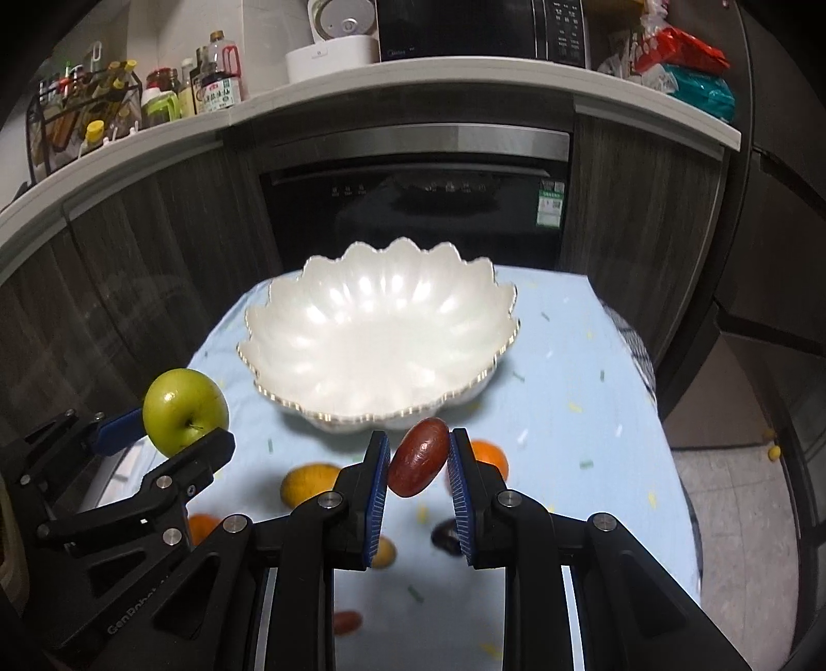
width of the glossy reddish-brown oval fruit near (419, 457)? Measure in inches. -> About 0.7 inches
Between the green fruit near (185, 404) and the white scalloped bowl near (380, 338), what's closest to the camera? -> The green fruit
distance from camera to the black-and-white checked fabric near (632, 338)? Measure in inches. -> About 13.4 inches
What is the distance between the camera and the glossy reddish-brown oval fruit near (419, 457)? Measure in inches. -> About 4.2 inches
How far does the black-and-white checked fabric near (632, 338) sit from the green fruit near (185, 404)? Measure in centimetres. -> About 44.4 centimetres
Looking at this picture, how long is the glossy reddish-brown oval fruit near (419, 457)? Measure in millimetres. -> About 32 millimetres
